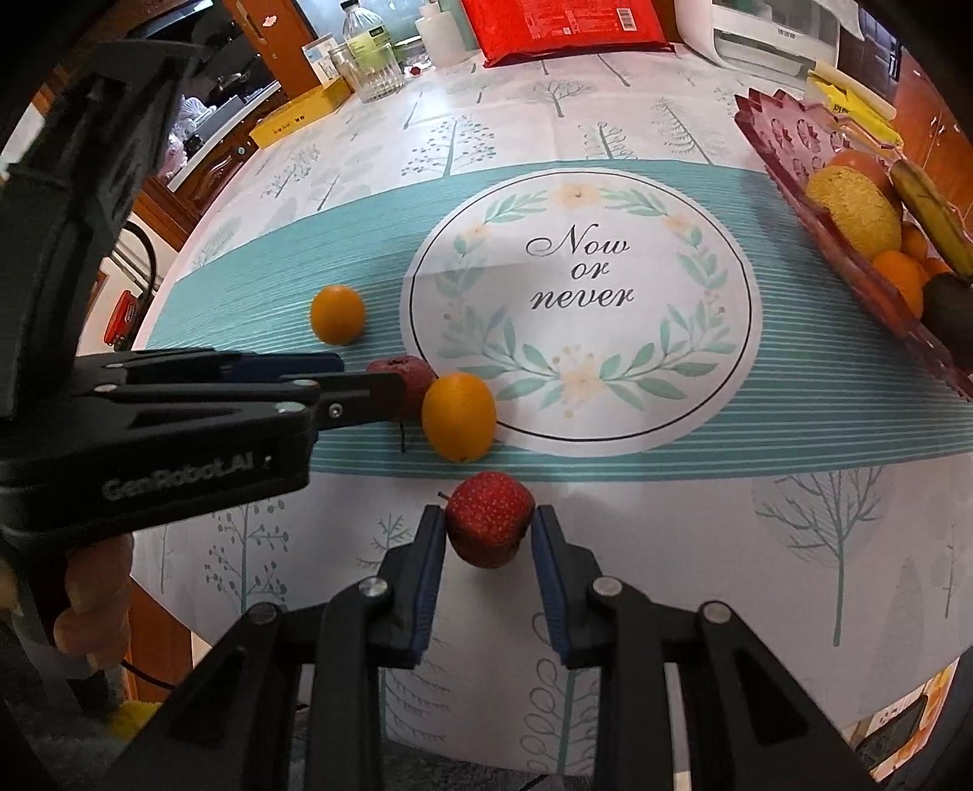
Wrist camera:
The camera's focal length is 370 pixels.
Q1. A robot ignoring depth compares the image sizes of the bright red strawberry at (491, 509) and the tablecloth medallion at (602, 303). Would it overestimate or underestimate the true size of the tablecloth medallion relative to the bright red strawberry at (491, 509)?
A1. underestimate

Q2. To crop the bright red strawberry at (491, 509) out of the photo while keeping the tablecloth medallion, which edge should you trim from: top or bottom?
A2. bottom

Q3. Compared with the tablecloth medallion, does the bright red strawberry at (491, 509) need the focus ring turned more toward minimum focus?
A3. yes

